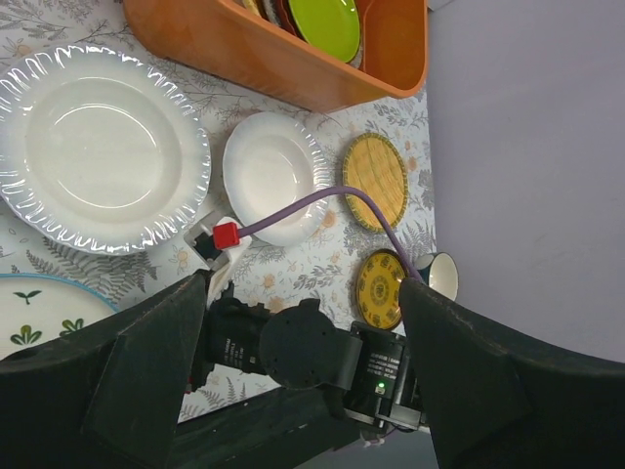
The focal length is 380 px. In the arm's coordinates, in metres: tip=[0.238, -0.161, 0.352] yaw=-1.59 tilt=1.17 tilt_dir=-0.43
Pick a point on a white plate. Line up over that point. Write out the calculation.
White plate: pixel (104, 151)
Where the gripper would land: (82, 283)
Error right in the image ≈ 0.007 m
Error up in the image ≈ 0.137 m
Image right, in the arm's axes = (cos(yaw), sin(yaw)) = (cos(-1.59), sin(-1.59)) = (-0.019, -1.000)
Image up, in the arm's axes = (-sin(yaw), cos(yaw)) = (1.000, -0.019)
Move = error right × image right + error up × image up = 0.007 × (-0.019, -1.000) + 0.137 × (1.000, -0.019) = (0.137, -0.010) m
Goal = tip + move = (0.238, -0.161) + (0.137, -0.010) = (0.375, -0.171) m
Length of the move = √(0.137² + (-0.010)²) = 0.137 m
Lined up already (within 0.02 m)? 0.137 ≥ 0.02, so no
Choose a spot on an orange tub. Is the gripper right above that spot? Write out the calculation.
Orange tub: pixel (213, 36)
Where the gripper would land: (82, 283)
Error right in the image ≈ 0.071 m
Error up in the image ≈ 0.246 m
Image right, in the arm's axes = (cos(yaw), sin(yaw)) = (cos(-1.59), sin(-1.59)) = (-0.019, -1.000)
Image up, in the arm's axes = (-sin(yaw), cos(yaw)) = (1.000, -0.019)
Move = error right × image right + error up × image up = 0.071 × (-0.019, -1.000) + 0.246 × (1.000, -0.019) = (0.245, -0.076) m
Goal = tip + move = (0.238, -0.161) + (0.245, -0.076) = (0.483, -0.237) m
Length of the move = √(0.245² + (-0.076)²) = 0.257 m
Lined up (within 0.02 m)? 0.257 ≥ 0.02, so no
